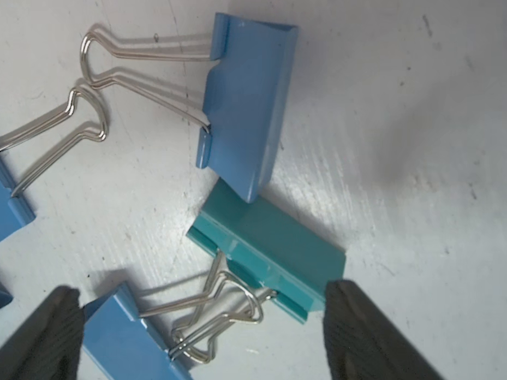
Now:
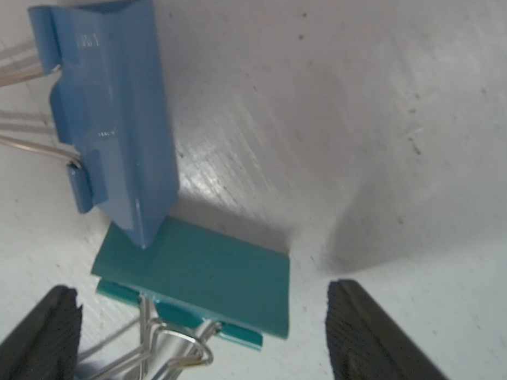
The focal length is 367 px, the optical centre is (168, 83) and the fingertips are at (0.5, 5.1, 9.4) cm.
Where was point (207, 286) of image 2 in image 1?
[280, 249]
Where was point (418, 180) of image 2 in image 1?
[470, 221]
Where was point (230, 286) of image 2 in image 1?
[297, 256]
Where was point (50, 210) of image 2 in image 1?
[166, 162]
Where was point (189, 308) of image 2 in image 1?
[256, 268]
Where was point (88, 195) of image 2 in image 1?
[206, 155]
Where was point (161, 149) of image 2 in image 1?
[275, 139]
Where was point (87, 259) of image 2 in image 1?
[179, 209]
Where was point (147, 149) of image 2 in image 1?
[267, 131]
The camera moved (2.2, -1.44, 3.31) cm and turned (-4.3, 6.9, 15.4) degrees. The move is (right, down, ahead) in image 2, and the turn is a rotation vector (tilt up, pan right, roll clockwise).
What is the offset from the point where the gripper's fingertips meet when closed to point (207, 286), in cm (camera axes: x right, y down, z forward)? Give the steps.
Match in image 1: (280, 249)
Lens distortion: small
Without the rotation = (280, 249) rotated by (4.3, -6.9, -15.4) degrees = (265, 185)
Parallax in y = 185 - 286 = -101 px
Pixels from centre = 185 - 83 = 102 px
Depth = (focal length · move down - pixels from centre · move ahead) / parallax = (367 · (-1.44) - 102 · 3.31) / (-101) = (-528.48 - 337.62) / (-101) = -866.1 / (-101) = 8.6 cm
Right of the camera ≈ 0.9 cm
Down from the camera ≈ 4.4 cm
From the fingertips = (right, down, depth) - fingertips = (0.9, 4.4, 8.6) - (0.5, 5.1, 9.4) = (0.4, -0.7, -0.8) cm
Would closing now pinch that exact spot? yes
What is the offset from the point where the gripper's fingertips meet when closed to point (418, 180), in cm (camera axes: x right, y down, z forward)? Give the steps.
Match in image 1: (470, 221)
Lens distortion: small
Without the rotation = (470, 221) rotated by (4.3, -6.9, -15.4) degrees = (417, 110)
Parallax in y = 110 - 180 = -70 px
Pixels from centre = 110 - 83 = 27 px
Depth = (focal length · move down - pixels from centre · move ahead) / parallax = (367 · (-1.44) - 27 · 3.31) / (-70) = (-528.48 - 89.37) / (-70) = -617.85 / (-70) = 8.8 cm
Right of the camera = (x - centre x) · depth / focal length = (418 - 168) · 8.8 / 367 = 6.0 cm
Down from the camera = (y - centre y) · depth / focal length = (180 - 83) · 8.8 / 367 = 2.3 cm
From the fingertips = (right, down, depth) - fingertips = (6.0, 2.3, 8.8) - (0.5, 5.1, 9.4) = (5.5, -2.8, -0.6) cm
Would closing now pinch that exact spot? no
